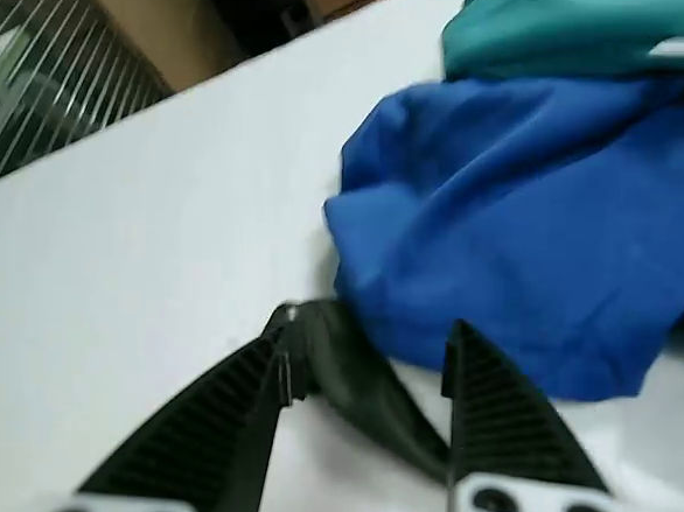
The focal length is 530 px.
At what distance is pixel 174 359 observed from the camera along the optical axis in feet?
0.852

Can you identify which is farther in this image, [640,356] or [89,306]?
[89,306]

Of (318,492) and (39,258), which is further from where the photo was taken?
(39,258)

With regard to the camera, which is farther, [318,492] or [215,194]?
[215,194]

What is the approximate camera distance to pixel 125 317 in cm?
28.7

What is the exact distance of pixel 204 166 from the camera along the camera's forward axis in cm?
34.9

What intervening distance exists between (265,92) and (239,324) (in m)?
0.189

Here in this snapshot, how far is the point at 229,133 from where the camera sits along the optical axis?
1.182ft

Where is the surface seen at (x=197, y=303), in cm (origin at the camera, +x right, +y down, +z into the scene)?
(-7.5, 2.5, 27.5)

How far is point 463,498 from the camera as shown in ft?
0.249

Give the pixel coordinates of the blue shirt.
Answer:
(520, 251)

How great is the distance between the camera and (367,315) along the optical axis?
0.198m

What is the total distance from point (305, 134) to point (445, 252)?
0.166 meters

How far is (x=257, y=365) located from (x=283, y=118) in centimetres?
26.3

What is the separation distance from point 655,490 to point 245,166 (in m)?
0.264

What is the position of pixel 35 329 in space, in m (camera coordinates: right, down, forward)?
(-0.179, 0.043, 0.305)

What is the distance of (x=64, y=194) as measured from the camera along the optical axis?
1.264 feet

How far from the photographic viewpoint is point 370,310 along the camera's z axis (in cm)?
19.6
